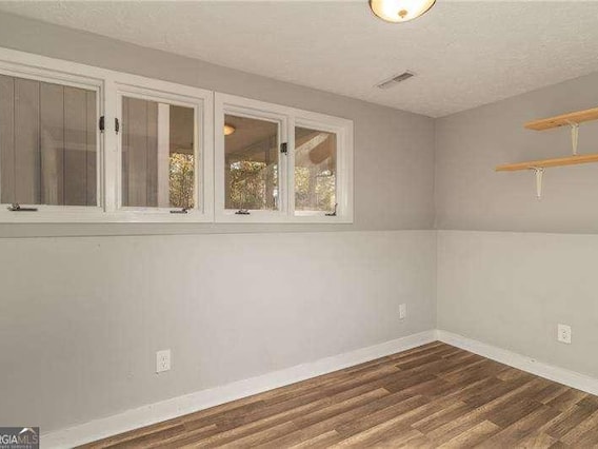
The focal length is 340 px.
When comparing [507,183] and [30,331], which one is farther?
[507,183]

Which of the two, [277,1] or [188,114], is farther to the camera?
[188,114]

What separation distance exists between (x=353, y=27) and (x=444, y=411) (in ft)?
8.23

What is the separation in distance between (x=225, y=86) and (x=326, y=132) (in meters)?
0.97

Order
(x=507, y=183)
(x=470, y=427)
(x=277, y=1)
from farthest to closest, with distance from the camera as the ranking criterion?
(x=507, y=183) → (x=470, y=427) → (x=277, y=1)

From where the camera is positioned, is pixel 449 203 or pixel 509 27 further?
pixel 449 203

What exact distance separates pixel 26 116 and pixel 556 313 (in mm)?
3918

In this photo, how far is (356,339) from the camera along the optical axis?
10.0 ft

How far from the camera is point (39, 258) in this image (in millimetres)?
1908

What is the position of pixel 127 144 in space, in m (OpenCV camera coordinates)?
(-1.09, -0.51, 2.20)

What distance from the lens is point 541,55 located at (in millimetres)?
2196

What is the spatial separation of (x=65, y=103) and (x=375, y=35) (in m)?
1.90

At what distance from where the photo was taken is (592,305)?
2436 millimetres

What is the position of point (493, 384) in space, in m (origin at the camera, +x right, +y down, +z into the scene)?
(1.53, 1.26, 2.60)

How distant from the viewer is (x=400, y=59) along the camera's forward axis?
231cm

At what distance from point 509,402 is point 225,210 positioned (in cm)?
245

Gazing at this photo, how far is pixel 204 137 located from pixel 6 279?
1.37 m

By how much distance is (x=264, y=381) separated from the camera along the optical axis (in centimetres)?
258

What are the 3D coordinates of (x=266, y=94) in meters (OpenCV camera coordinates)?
(-0.24, -1.00, 2.61)

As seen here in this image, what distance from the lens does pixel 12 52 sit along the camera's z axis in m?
1.86

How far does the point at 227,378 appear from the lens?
8.04 ft

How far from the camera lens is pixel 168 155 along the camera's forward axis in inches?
92.4

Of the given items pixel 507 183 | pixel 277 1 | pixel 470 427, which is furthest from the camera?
pixel 507 183
